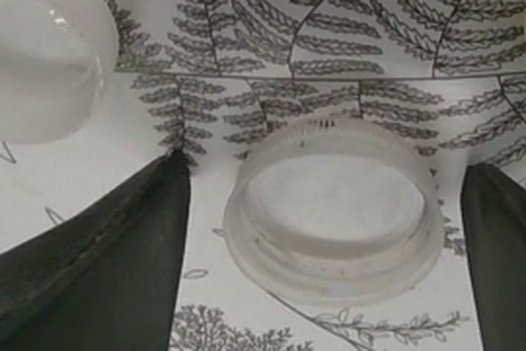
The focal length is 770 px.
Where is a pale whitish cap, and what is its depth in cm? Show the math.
Location: (332, 211)
Endpoints: (226, 211), (439, 211)
Span in pixels = 439 − 226 = 213 px
Real span ≈ 4.2 cm
Depth = focal length × real span / span in pixels = 770 × 4.2 / 213 = 15.2 cm
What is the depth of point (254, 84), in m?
0.14
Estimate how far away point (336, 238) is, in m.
0.16
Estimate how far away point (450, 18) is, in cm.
13.0
